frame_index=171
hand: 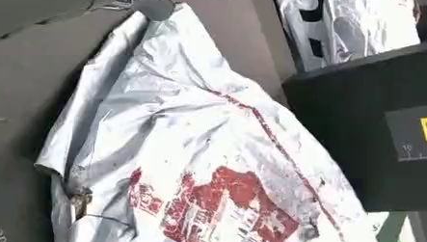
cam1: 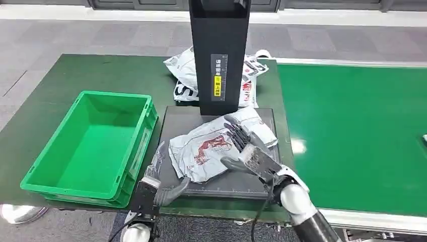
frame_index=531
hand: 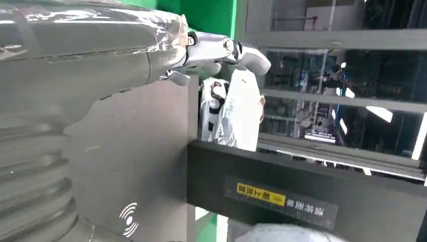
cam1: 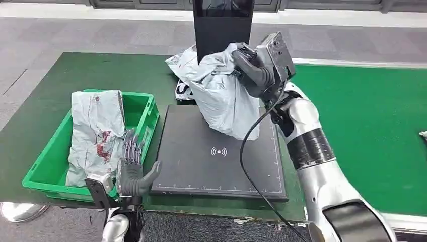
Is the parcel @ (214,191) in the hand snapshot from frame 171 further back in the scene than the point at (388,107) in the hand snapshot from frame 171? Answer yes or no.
no

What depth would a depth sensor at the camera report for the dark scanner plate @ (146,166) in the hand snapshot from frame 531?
34.4 cm

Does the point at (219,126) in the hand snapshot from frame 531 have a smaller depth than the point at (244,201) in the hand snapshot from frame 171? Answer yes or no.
no

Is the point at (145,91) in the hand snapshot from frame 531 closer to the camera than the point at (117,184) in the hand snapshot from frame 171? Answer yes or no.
no

